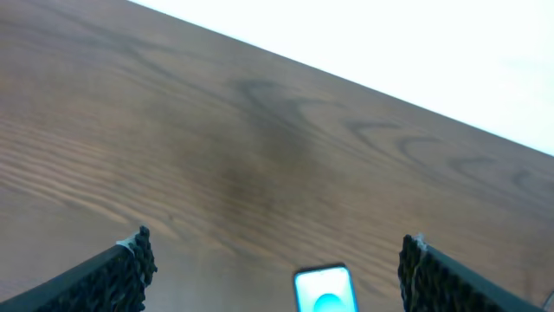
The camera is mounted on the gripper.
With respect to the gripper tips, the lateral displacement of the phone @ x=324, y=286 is 5.6 cm right.
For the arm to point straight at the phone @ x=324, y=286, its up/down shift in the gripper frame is 22.7 cm down.
